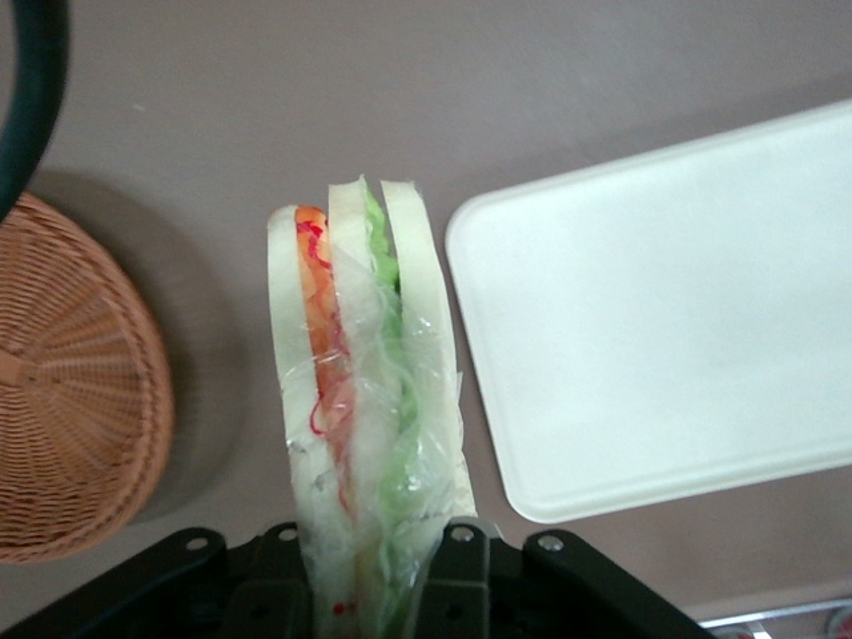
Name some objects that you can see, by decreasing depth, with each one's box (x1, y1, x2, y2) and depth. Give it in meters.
1. brown wicker basket: [0, 194, 173, 563], 0.400 m
2. white plastic tray: [447, 103, 852, 523], 0.383 m

